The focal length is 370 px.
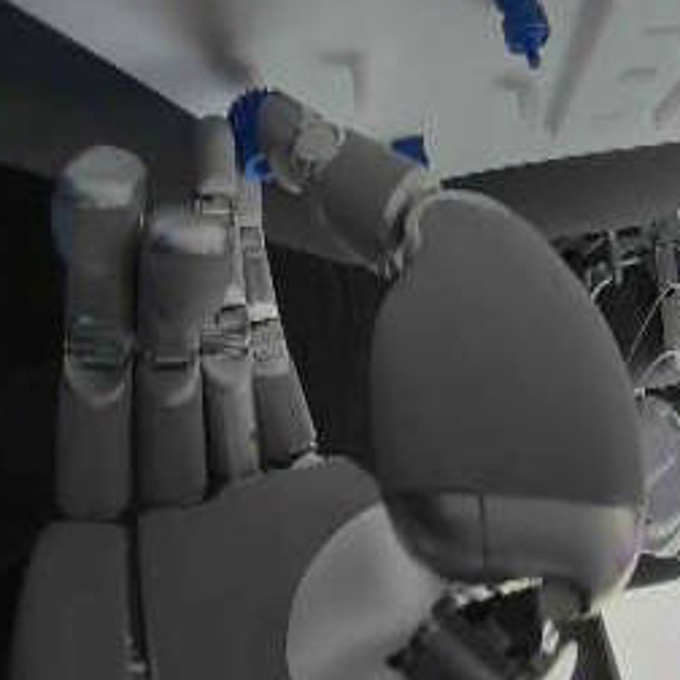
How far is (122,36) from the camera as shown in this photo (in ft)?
0.277

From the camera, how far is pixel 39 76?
9.6 centimetres

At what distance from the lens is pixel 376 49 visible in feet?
0.356

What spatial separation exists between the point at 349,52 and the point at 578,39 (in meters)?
0.087

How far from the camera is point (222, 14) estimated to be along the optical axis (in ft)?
0.279

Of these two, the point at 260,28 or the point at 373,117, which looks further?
the point at 373,117

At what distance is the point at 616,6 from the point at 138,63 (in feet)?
0.524

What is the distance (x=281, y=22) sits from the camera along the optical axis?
92mm

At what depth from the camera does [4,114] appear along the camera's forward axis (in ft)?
0.359

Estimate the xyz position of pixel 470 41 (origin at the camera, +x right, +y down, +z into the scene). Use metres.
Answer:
(0.048, -0.082, 0.104)

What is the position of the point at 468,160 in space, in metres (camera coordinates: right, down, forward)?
(0.085, -0.091, 0.216)

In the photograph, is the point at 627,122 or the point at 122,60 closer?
the point at 122,60

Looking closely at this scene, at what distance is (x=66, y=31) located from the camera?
75 mm

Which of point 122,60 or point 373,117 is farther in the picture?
point 373,117

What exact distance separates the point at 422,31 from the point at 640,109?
0.134 meters

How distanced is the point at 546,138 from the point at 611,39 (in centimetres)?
10.4

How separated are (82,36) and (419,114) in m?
0.144

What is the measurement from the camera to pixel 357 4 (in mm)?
87

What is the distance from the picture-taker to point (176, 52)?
0.098 m

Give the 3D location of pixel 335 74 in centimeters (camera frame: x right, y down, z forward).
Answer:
(-0.1, -8.0, 12.1)

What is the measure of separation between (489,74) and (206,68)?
0.370 ft
